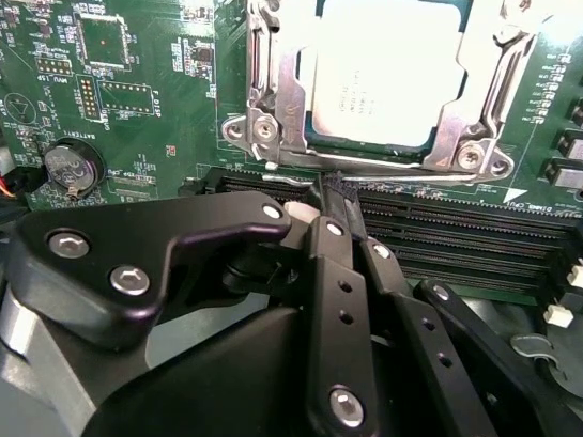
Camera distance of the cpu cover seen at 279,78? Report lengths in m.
About 0.134 m
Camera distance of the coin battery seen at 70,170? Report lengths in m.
About 0.169 m
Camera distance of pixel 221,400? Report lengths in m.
About 0.065 m
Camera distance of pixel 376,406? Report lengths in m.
About 0.067 m
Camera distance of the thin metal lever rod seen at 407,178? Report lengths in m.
About 0.151 m
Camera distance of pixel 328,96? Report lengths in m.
About 0.134 m
